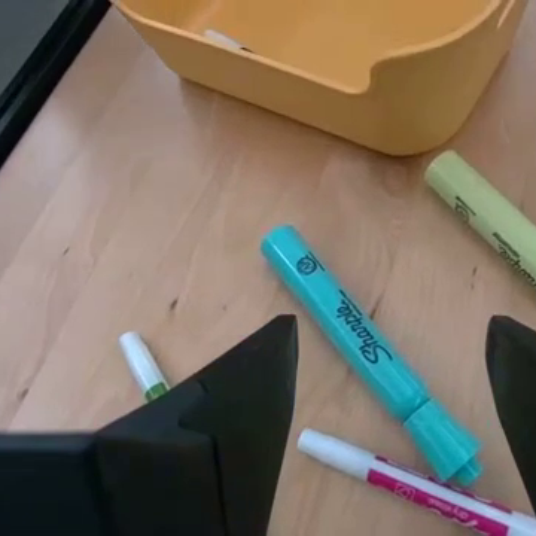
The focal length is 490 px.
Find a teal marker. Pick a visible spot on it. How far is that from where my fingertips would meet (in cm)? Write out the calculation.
Where the fingertips would meet: pixel (388, 349), depth ≈ 10.9 cm
Teal marker: pixel (365, 350), depth ≈ 18.1 cm
Forward = object depth - fingertip depth = 18.1 - 10.9 = 7.2 cm
Right of the fingertips ≈ -0.2 cm
Down from the fingertips ≈ 1.3 cm
Total distance = √(forward² + right² + down²) = √(7.2² + (-0.2)² + 1.3²) = 7.3 cm
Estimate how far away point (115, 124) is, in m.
0.275
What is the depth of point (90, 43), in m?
0.310
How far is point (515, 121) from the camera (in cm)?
23.4
